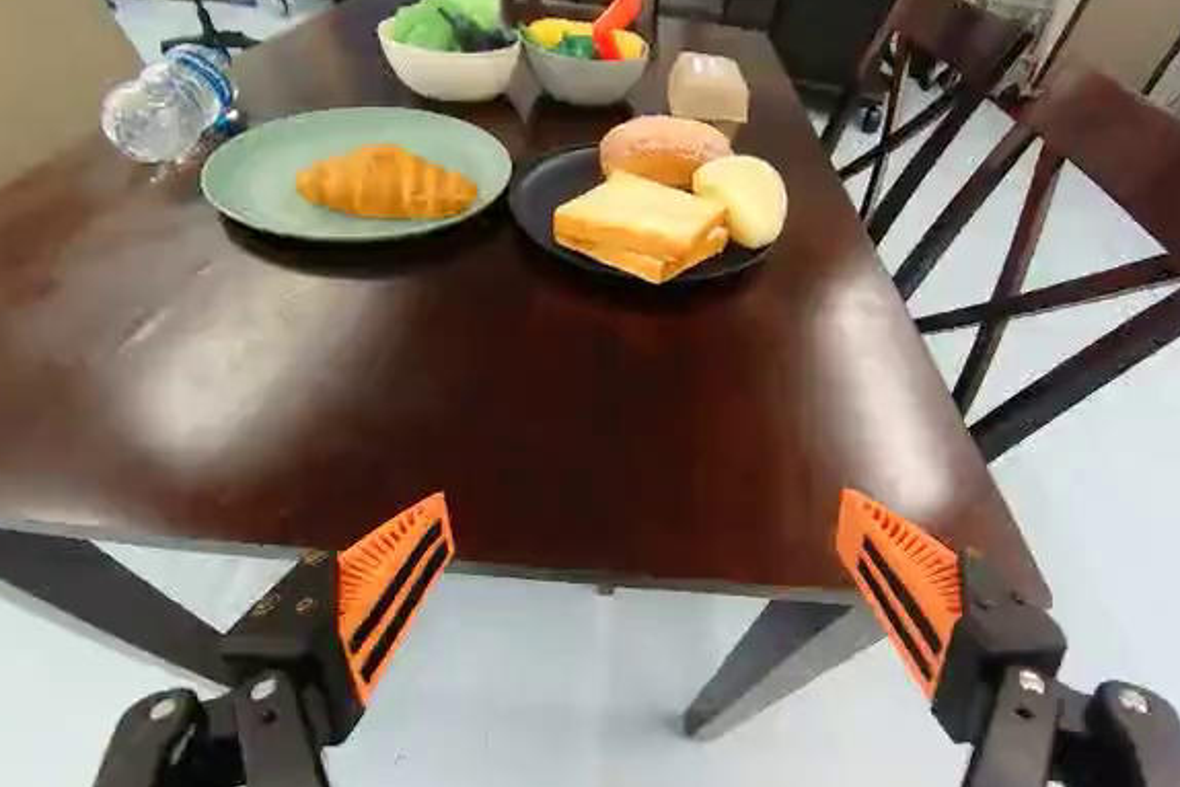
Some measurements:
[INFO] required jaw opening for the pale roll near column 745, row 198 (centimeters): 6.4
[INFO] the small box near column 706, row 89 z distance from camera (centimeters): 58.0
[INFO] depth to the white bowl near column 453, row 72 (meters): 0.560
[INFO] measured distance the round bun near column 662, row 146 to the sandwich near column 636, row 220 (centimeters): 15.0
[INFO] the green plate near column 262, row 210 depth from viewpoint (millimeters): 392
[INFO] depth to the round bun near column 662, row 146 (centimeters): 47.5
